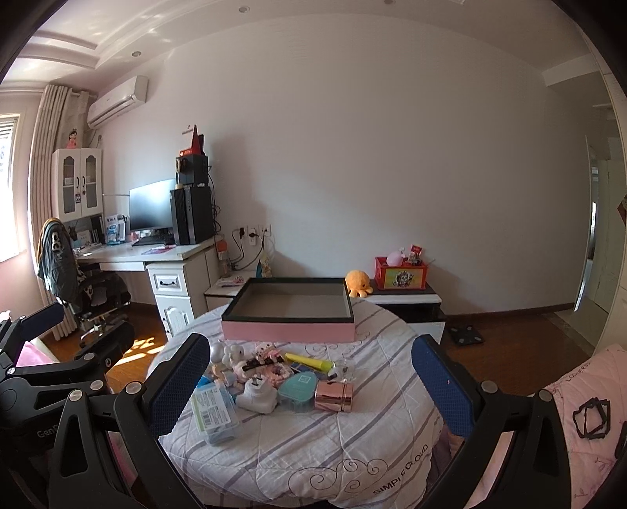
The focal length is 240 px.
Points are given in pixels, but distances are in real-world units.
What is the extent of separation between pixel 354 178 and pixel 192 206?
1061 millimetres

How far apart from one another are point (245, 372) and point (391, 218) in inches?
58.24

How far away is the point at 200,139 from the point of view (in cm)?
135.6

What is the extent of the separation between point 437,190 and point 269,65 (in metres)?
1.564

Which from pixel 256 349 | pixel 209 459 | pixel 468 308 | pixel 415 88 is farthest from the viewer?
pixel 468 308

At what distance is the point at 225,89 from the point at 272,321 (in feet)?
5.996

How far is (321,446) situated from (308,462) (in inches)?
1.17

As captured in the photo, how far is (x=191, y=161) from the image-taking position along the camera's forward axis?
129.9 cm

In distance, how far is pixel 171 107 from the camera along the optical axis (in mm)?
1447

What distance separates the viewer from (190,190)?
1298mm

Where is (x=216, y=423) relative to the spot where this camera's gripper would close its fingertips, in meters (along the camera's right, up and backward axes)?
(-0.121, -0.165, -0.120)

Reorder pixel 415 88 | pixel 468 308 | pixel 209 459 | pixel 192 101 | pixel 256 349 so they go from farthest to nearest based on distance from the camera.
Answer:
pixel 468 308 → pixel 192 101 → pixel 415 88 → pixel 256 349 → pixel 209 459

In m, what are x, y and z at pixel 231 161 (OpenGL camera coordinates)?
(-0.560, 0.765, -1.554)

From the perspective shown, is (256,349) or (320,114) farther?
(320,114)

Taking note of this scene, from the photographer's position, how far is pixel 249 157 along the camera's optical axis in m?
1.538

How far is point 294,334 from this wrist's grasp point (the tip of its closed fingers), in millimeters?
370

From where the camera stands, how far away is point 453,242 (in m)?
1.566

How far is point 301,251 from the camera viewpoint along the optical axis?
1.693 m

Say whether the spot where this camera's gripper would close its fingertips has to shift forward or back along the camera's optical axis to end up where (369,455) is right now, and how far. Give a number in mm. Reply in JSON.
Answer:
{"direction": "forward", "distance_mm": 101}

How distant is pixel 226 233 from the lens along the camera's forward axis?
1.703 meters

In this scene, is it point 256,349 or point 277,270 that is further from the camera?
point 277,270

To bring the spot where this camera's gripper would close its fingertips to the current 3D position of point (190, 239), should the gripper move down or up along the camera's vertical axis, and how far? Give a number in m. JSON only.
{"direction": "up", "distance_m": 0.217}

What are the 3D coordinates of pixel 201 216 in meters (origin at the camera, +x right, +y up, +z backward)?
(-0.702, 0.337, -1.447)

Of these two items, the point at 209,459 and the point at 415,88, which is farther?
the point at 415,88

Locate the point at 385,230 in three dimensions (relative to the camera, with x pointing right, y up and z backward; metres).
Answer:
(0.528, 0.259, -1.601)

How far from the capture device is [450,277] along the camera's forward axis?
1643 millimetres

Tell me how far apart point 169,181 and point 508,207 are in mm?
2657
